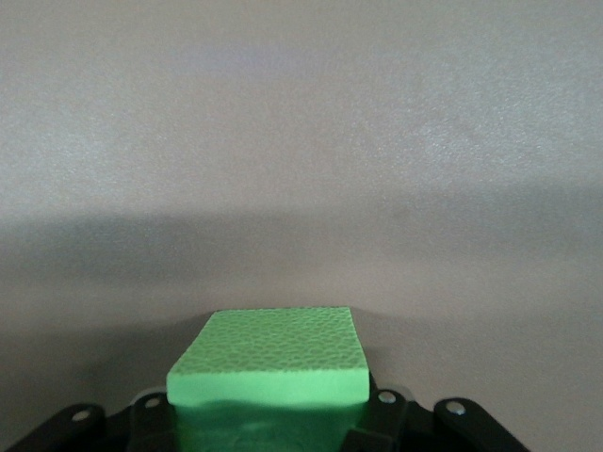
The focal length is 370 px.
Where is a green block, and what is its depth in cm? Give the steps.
Pixel: (296, 358)
Edge pixels: (180, 357), (365, 357)
Span in the image = 365 − 180 = 185 px
Physical span ≈ 5.8 cm
Depth = focal length × physical span / span in the image = 370 × 5.8 / 185 = 11.6 cm
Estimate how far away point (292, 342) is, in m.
0.124
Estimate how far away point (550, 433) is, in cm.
16.6
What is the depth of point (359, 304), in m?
0.162
